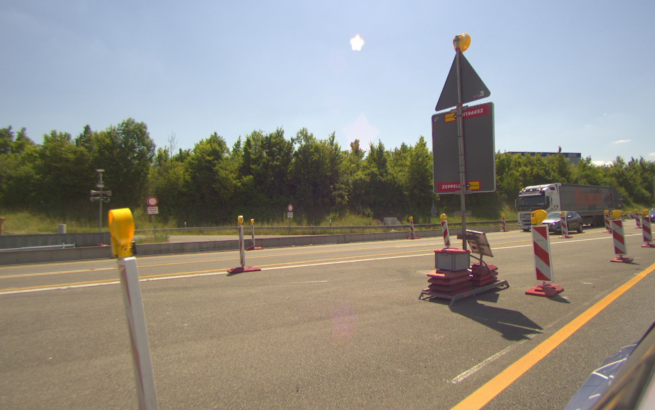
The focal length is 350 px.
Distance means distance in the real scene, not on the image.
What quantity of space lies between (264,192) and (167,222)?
1132 cm

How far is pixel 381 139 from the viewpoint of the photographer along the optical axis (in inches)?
1809

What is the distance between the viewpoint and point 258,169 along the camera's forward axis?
41.9 metres

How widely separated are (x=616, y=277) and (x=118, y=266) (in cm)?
1384

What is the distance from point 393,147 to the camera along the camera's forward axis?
51270 mm

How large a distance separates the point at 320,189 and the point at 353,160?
24.4ft

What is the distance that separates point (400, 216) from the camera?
1655 inches

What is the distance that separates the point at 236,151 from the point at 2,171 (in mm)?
27131

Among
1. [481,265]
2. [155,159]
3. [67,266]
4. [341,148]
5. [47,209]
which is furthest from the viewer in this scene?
[341,148]

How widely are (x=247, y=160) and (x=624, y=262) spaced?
129 ft

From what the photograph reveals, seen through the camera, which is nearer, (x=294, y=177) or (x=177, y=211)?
(x=177, y=211)

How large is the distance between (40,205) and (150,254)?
3022 centimetres

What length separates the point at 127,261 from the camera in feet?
42.9

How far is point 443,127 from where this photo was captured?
710cm

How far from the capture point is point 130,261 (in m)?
13.1

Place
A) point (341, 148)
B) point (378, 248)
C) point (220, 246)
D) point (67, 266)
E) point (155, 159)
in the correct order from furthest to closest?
point (341, 148) → point (155, 159) → point (220, 246) → point (378, 248) → point (67, 266)

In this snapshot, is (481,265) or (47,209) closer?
(481,265)

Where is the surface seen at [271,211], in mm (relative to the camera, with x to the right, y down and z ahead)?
(-6380, 761, 39642)

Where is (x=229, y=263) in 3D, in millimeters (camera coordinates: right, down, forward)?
(-3261, 1866, 11513)

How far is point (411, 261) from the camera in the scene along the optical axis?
1108cm

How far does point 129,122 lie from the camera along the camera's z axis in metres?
40.8

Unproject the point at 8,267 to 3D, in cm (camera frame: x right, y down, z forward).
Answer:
(-1143, 217, 1238)

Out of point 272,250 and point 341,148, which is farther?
point 341,148
